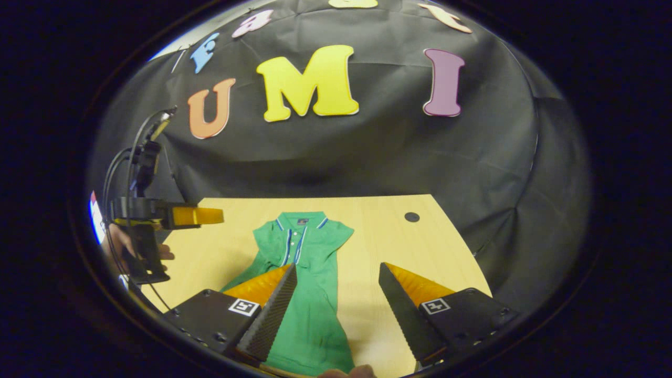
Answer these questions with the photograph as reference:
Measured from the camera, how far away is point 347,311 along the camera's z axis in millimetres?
275

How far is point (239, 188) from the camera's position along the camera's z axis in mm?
744

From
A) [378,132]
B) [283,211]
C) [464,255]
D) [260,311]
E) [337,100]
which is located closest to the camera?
[260,311]

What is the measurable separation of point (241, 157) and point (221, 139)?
139mm

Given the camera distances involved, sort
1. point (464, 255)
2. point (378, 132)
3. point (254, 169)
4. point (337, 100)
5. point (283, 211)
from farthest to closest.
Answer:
point (254, 169)
point (283, 211)
point (378, 132)
point (337, 100)
point (464, 255)

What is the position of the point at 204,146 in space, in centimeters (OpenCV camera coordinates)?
(-64.2, -25.9, 59.7)

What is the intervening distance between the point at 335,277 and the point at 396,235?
0.233 m

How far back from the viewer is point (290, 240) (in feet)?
1.537

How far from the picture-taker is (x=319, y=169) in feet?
2.114

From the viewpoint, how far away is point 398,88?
16.19 inches

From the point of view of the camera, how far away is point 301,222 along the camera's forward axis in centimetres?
54.2

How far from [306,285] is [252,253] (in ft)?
0.640

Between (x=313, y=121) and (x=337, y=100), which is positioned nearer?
(x=337, y=100)

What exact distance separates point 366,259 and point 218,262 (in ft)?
1.426

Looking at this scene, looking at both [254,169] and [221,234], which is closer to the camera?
[221,234]

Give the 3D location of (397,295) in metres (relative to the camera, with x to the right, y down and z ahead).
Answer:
(0.044, 0.084, 0.095)

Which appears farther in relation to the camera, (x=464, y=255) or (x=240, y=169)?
(x=240, y=169)

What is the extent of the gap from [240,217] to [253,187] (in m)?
0.211

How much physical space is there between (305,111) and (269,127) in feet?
0.519

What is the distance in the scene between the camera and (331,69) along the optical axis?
15.90 inches

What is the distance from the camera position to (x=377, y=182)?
65.3cm

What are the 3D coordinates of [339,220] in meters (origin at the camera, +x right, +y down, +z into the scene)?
(0.009, 0.101, 0.550)

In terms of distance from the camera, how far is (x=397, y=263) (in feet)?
1.256
